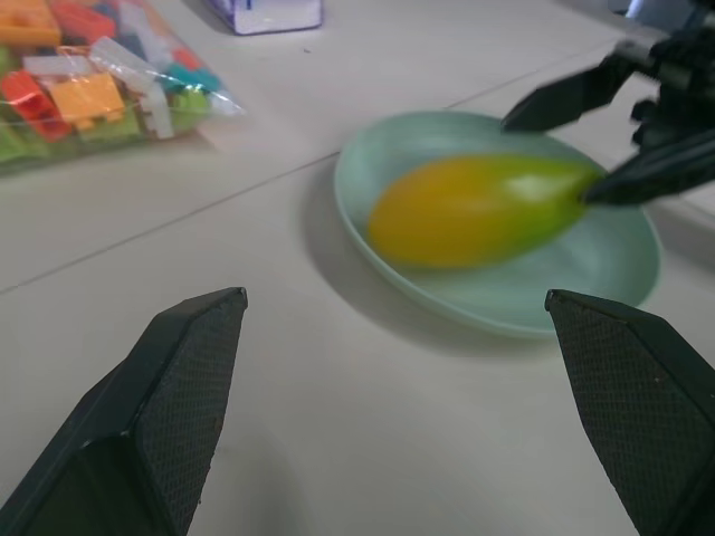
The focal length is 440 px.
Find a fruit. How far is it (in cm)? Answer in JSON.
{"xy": [475, 209], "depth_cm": 20.1}
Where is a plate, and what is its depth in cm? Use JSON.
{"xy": [609, 268], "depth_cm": 25.2}
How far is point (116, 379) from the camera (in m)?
0.063
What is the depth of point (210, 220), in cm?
24.8
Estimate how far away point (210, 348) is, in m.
0.081
